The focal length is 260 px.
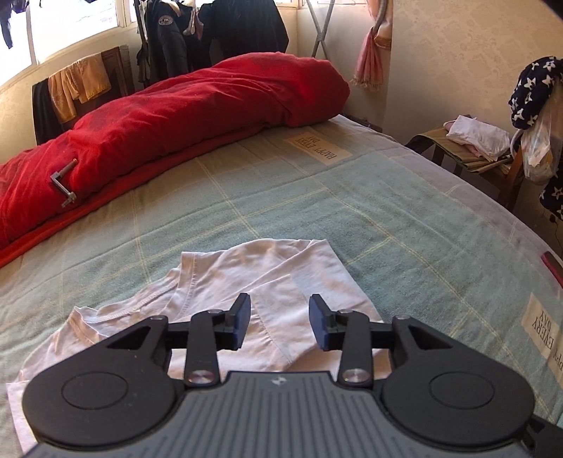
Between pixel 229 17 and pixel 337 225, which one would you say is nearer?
pixel 337 225

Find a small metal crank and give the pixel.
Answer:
(63, 183)

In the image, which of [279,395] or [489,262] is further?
[489,262]

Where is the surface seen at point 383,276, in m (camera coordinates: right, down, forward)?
(0.128, 0.047, 0.302)

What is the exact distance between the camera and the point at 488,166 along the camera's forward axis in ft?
2.308

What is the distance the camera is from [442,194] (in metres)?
0.421

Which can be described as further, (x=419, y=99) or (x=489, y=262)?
(x=419, y=99)

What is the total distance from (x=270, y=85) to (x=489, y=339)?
67.8 centimetres

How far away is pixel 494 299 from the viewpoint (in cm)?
25.6

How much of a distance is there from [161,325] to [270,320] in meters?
0.177

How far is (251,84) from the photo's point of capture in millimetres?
555

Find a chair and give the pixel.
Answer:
[513,176]

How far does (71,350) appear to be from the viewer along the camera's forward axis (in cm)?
23.1

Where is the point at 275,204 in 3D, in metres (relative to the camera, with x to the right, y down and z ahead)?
(-0.005, -0.053, 0.411)

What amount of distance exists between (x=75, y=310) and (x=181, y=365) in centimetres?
17.4

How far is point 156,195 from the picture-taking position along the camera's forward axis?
455mm

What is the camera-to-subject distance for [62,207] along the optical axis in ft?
1.360

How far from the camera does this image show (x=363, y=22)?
51.79 inches

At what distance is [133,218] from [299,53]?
2455mm

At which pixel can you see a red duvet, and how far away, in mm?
(176, 116), 477 mm
